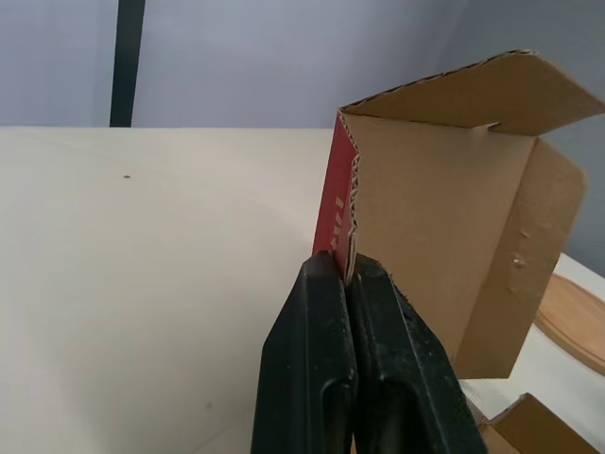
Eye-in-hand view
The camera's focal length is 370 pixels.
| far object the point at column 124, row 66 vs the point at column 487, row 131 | the point at column 124, row 66 |
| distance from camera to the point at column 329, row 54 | 33 inches |
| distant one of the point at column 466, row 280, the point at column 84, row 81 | the point at column 84, row 81 |
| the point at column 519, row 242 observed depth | 9 inches |
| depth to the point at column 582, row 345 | 17 inches |
